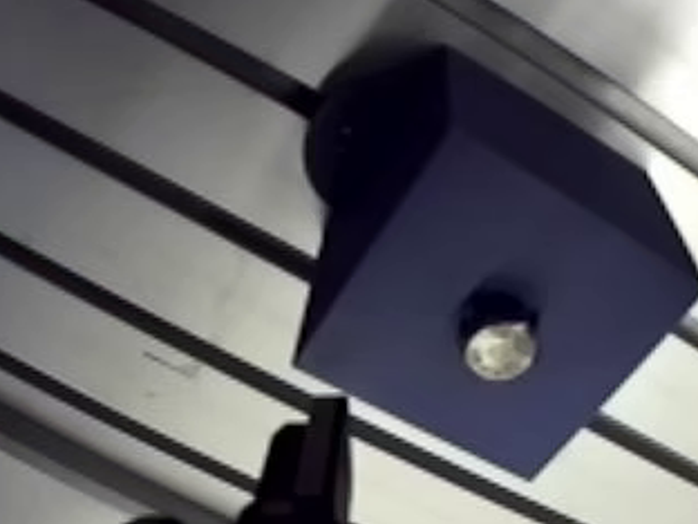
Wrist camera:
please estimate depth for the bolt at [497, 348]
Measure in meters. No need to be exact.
~0.20 meters
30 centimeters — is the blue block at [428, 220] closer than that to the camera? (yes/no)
Yes
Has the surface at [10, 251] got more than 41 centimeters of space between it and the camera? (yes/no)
No
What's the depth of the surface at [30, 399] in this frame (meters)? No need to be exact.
~0.32 meters
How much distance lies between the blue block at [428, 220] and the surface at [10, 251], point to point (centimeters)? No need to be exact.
~17 centimeters
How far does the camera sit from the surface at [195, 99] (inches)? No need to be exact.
~10 inches
